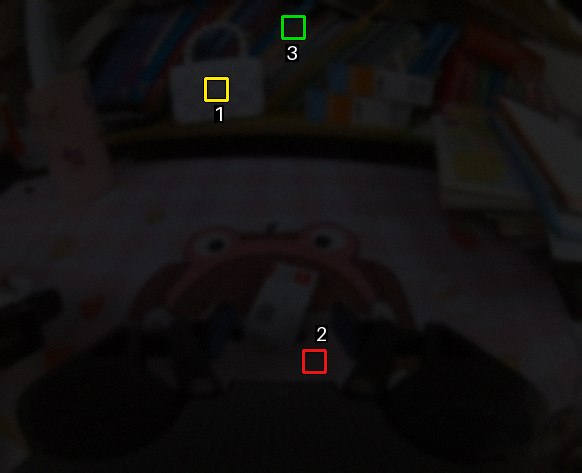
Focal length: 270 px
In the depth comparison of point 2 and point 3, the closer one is point 2.
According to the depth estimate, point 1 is 30 cm from the camera.
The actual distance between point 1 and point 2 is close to 33 cm.
